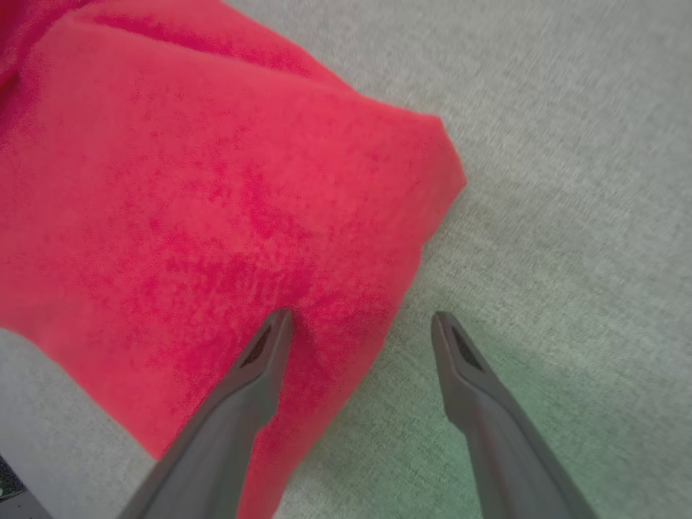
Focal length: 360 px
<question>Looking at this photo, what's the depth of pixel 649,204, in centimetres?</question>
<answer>12.5 cm</answer>
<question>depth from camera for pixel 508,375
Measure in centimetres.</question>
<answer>11.7 cm</answer>
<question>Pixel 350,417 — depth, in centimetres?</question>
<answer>12.3 cm</answer>
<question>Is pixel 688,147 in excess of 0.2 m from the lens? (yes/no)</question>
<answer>no</answer>
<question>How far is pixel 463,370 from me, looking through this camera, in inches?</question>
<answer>3.2 in</answer>
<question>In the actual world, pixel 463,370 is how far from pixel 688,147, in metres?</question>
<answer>0.132 m</answer>
